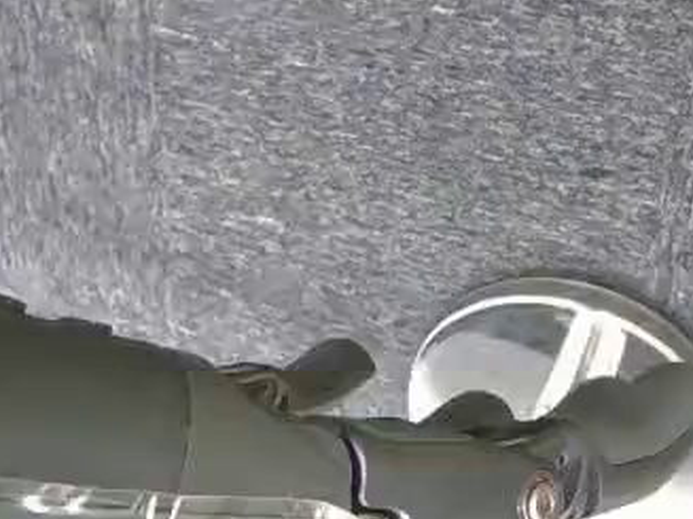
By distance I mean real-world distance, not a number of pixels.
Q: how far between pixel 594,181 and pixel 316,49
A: About 0.280m apart.
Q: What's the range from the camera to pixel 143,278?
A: The depth is 1.118m.
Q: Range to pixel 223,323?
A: About 1.090m from the camera.
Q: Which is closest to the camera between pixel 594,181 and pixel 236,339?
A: It's pixel 594,181.
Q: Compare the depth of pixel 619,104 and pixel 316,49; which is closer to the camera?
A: Pixel 619,104, by the look of it.
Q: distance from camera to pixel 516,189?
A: 0.813m from the camera.
